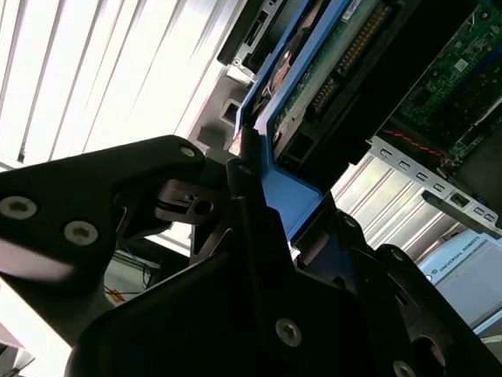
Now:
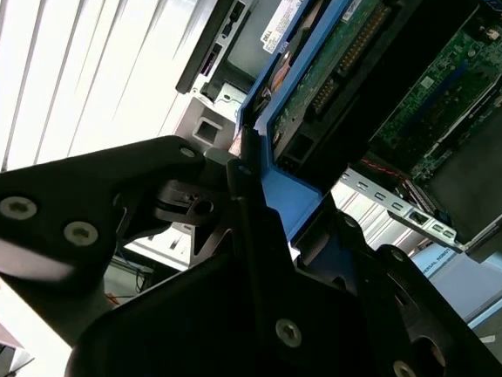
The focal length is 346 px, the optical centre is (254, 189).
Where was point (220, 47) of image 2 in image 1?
[265, 15]
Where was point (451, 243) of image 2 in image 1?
[492, 227]
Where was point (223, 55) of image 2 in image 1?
[268, 24]
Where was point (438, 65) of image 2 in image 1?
[474, 46]
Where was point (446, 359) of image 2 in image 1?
on the gripper
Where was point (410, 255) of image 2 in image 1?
[431, 247]
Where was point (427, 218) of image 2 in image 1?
[468, 201]
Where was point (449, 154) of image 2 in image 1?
[479, 141]
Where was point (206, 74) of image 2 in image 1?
[249, 44]
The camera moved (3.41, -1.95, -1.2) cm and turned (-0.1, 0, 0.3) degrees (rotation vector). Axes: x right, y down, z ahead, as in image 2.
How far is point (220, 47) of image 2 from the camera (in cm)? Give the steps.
Match in image 1: (265, 15)
Lens distortion: small
Without the rotation = (265, 15) rotated by (0.1, 0, -0.3) degrees = (264, 14)
Shift in x = 264 - 220 = 44 px
Pixels from centre = 264 - 254 = 10 px
Depth = (focal length * move right - pixels from centre * move ahead) / shift = (346 * 3.41 - 10 * (-1.2)) / 44 = (1179.86 - (-12)) / 44 = 1191.86 / 44 = 27.1 cm
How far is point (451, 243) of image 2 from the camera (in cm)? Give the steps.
Match in image 1: (492, 227)
Lens distortion: small
Without the rotation = (492, 227) rotated by (0.1, 0, -0.3) degrees = (492, 225)
Shift in x = 492 - 451 = 41 px
Pixels from centre = 492 - 254 = 238 px
Depth = (focal length * move right - pixels from centre * move ahead) / shift = (346 * 3.41 - 238 * (-1.2)) / 41 = (1179.86 - (-285.6)) / 41 = 1465.46 / 41 = 35.7 cm
